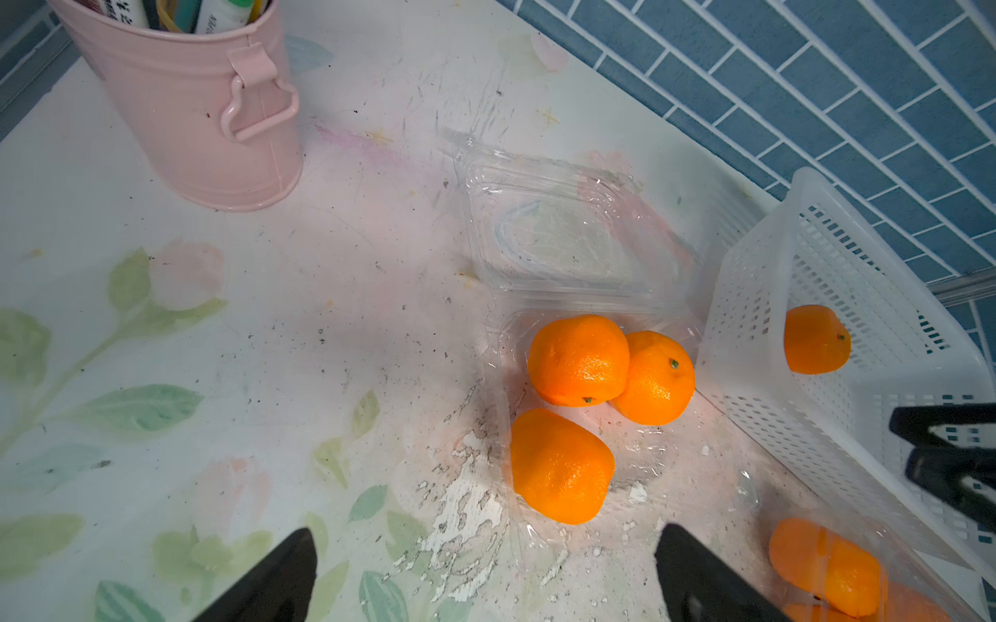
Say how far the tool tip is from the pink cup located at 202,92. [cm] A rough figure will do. Straight-line range from the fingertips to the pink cup located at 202,92: 22 centimeters.
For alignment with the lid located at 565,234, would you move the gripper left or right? In this image, the lid located at 565,234 sits on the gripper's right.
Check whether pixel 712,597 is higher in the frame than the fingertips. No.
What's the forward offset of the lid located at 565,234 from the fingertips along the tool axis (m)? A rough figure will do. In the pointing direction, the distance still to close between the jaws and the lid located at 565,234 is 0.30 meters.
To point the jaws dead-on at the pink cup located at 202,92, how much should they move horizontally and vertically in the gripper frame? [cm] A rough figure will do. To center the pink cup located at 202,92 on the tool axis, the gripper moves 14 centimeters to the left and 11 centimeters up.
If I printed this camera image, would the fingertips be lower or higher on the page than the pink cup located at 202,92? The fingertips are lower in the camera image.
